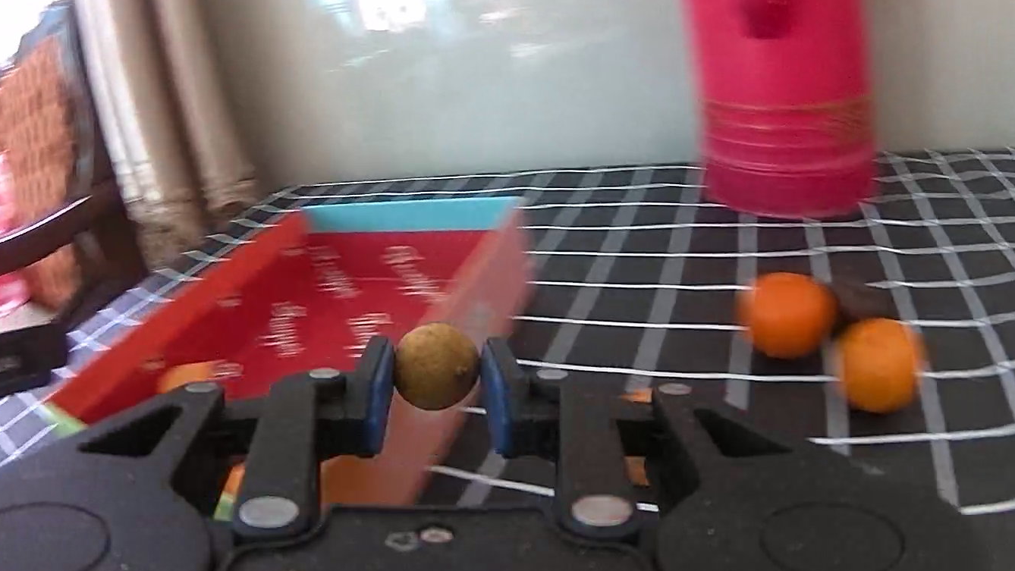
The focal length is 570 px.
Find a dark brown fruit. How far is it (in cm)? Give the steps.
Position in the image: (436, 371)
Edges: (433, 409), (440, 323)
Apparent size = √((440 - 433)² + (409 - 323)²) = 86 px
True size ≈ 1.9 cm
Depth = focal length · true size / apparent size = 570 · 1.9 / 86 = 12.6 cm
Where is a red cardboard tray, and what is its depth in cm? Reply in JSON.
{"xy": [327, 278], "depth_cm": 41.3}
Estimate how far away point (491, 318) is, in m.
0.28
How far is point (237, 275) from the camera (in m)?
0.35
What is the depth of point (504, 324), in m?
0.30
